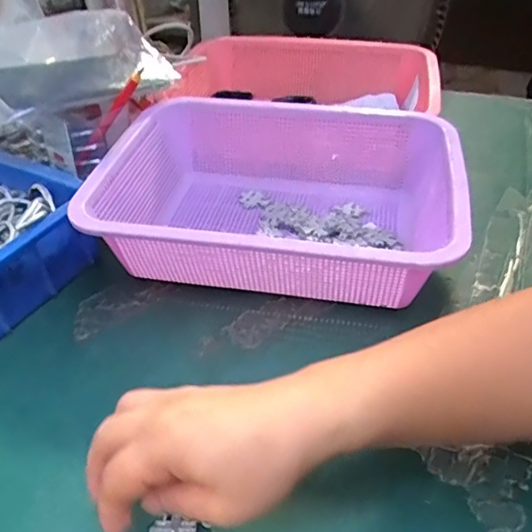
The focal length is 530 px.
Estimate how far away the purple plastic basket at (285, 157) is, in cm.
46.8
